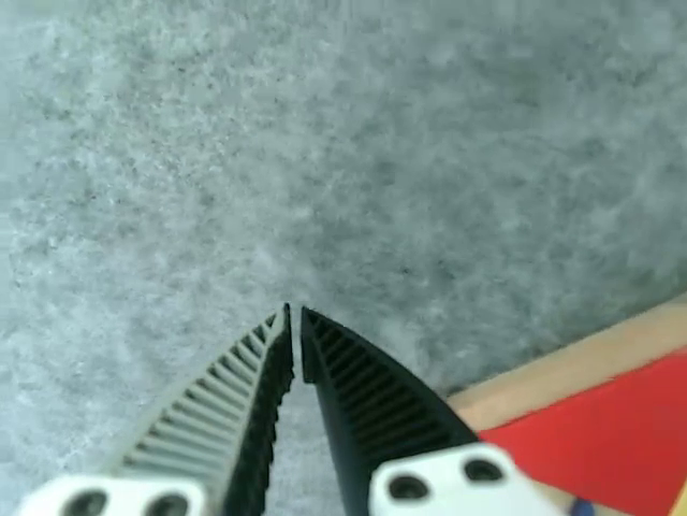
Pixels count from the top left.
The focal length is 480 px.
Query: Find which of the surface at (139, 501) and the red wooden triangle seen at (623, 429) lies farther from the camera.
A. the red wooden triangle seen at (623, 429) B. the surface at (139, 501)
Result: A.
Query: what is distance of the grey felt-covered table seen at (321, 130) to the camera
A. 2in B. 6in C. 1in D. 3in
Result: B.
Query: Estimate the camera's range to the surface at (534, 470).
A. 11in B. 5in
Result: B.
